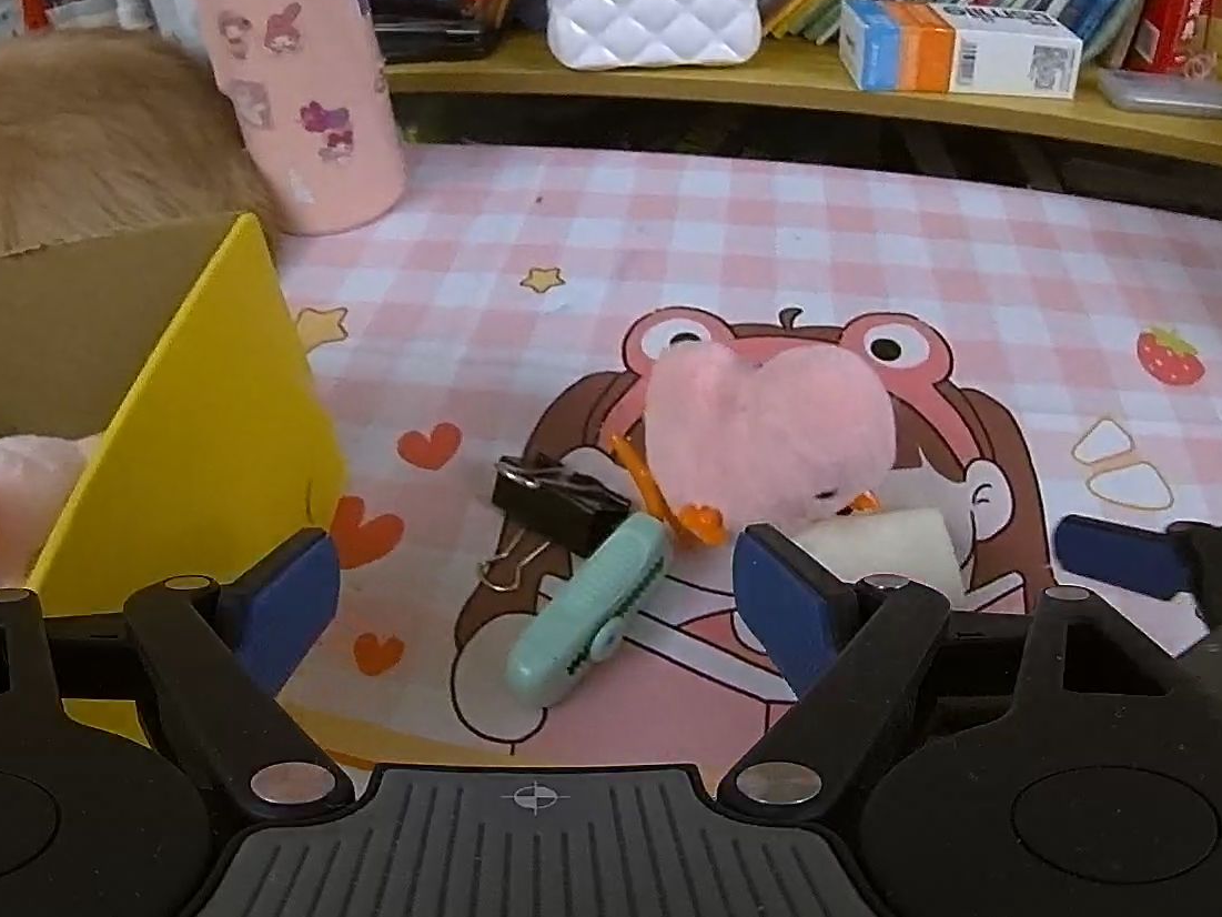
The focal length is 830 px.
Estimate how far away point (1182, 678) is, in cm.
6.2
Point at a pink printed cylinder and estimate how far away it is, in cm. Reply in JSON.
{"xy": [285, 22], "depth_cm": 36.7}
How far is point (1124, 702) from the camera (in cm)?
6.1
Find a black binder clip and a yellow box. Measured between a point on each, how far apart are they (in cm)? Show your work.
Black binder clip: at (549, 499), depth ≈ 27.3 cm
Yellow box: at (223, 404), depth ≈ 21.6 cm
Difference in the image plane ≈ 9.7 cm
Depth difference = 27.3 - 21.6 = 5.7 cm
Total distance = √(difference in the image plane² + depth difference²) = √(9.7² + 5.7²) = 11.3 cm
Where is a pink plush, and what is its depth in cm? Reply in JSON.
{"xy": [778, 444], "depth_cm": 21.3}
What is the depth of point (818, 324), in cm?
34.9
